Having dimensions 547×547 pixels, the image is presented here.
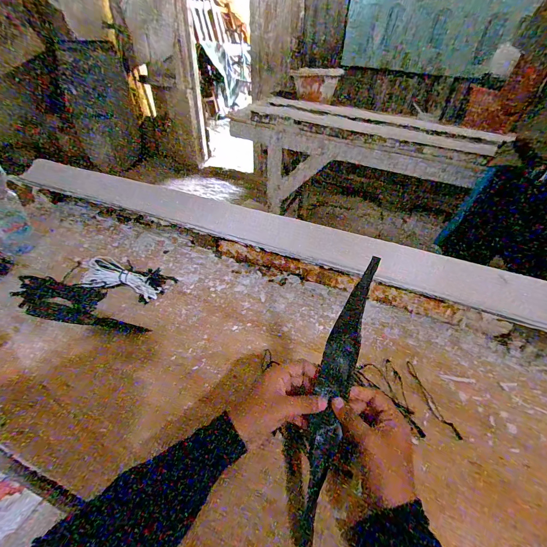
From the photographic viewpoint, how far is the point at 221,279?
0.62m

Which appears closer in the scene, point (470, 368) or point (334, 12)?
point (470, 368)

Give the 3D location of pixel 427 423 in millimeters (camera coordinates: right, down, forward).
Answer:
(207, 202, 417)

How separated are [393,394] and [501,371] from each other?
7.64 inches

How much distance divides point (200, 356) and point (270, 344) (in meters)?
0.11

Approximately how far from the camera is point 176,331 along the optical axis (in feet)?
1.70

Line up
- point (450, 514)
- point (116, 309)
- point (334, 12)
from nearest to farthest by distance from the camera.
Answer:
point (450, 514)
point (116, 309)
point (334, 12)

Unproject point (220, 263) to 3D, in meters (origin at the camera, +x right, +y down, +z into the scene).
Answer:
(-0.112, -0.021, 0.655)

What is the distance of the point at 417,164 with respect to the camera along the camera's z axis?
1.27 meters

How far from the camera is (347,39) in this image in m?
2.01

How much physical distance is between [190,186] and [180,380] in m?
2.46

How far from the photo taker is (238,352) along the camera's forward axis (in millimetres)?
494

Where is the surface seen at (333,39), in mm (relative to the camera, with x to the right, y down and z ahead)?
(389, -1522, 2024)

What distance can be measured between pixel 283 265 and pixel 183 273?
20.4 centimetres

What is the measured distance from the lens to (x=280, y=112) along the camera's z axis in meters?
1.39

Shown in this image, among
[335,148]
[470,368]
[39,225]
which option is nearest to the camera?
[470,368]

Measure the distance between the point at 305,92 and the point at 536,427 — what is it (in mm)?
1625

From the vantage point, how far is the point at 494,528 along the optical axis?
1.124 feet

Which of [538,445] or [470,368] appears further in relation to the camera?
[470,368]

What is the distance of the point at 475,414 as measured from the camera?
17.19 inches

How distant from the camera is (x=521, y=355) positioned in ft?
1.67

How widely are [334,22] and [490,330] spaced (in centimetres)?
221.6

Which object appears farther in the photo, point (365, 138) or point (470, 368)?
point (365, 138)
